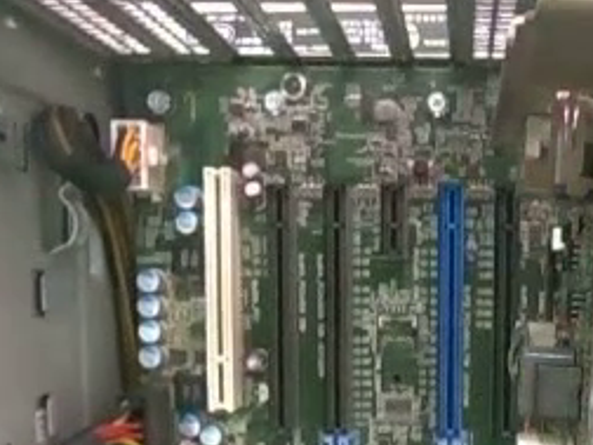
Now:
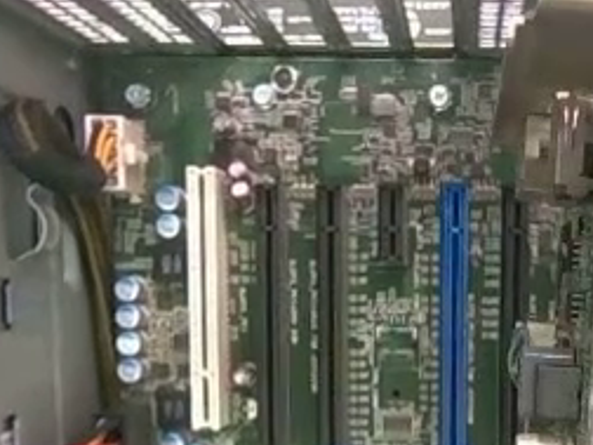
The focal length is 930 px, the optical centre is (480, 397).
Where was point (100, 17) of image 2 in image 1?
[126, 31]
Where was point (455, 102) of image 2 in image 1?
[451, 108]
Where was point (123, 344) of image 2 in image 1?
[144, 333]
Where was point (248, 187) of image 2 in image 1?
[260, 186]
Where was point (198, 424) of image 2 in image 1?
[214, 406]
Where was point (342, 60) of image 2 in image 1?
[346, 69]
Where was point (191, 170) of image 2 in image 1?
[208, 171]
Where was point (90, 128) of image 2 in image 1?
[116, 132]
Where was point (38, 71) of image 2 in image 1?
[70, 80]
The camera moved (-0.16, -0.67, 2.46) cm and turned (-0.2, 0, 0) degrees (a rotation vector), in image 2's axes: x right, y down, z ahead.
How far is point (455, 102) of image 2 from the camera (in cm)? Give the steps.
Match in image 1: (451, 108)
Lens distortion: small
Without the rotation = (451, 108) rotated by (0.2, 0, 0) degrees = (451, 104)
Shift in x = 451 - 455 = -4 px, too small to triangulate
Depth ≈ 30.7 cm
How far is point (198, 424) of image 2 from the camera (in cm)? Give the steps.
Match in image 1: (214, 406)
Lens distortion: small
Without the rotation = (214, 406) rotated by (0.2, 0, 0) degrees = (214, 403)
Shift in y = 403 - 424 = -21 px
Pixels from centre = 403 - 397 = 6 px
Depth = (focal length × move down - pixels from centre × move ahead) / shift = (930 × (-0.67) - 6 × 2.46) / (-21) = (-623.1 - 14.76) / (-21) = -637.86 / (-21) = 30.4 cm
